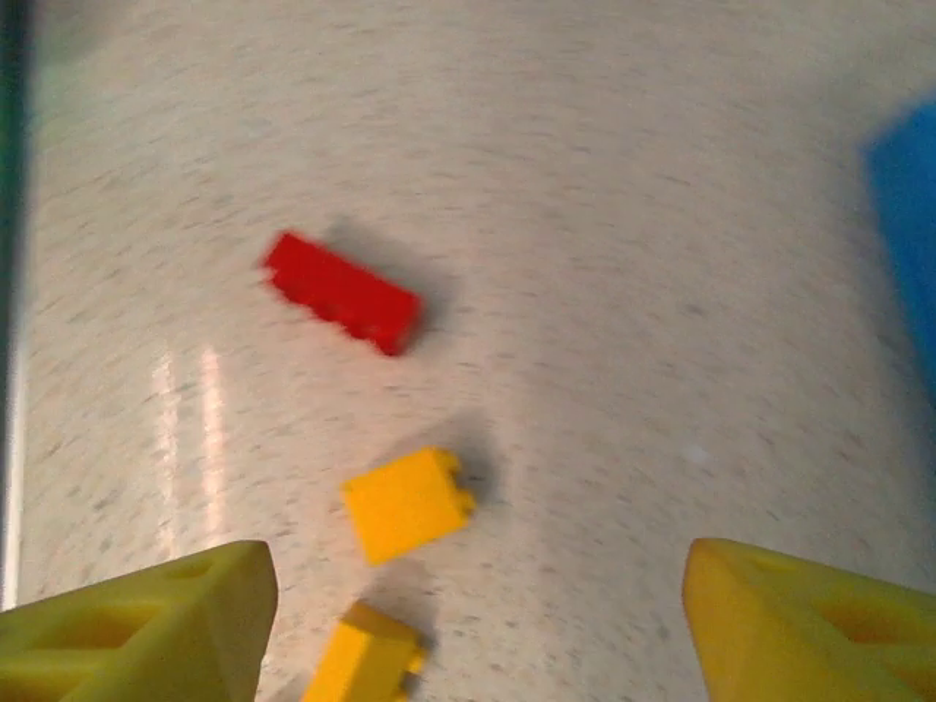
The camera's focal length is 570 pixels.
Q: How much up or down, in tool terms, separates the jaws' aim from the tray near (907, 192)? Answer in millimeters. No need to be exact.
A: up by 31
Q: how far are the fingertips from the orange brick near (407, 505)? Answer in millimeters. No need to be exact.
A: 116
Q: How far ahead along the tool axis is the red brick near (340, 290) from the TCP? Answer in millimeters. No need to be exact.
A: 142
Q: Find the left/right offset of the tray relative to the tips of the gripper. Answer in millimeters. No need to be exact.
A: right by 173
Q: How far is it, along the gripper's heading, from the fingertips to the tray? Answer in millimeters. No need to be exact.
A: 165
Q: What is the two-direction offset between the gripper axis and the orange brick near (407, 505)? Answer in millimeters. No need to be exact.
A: left by 24 and down by 66
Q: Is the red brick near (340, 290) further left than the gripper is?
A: Yes.
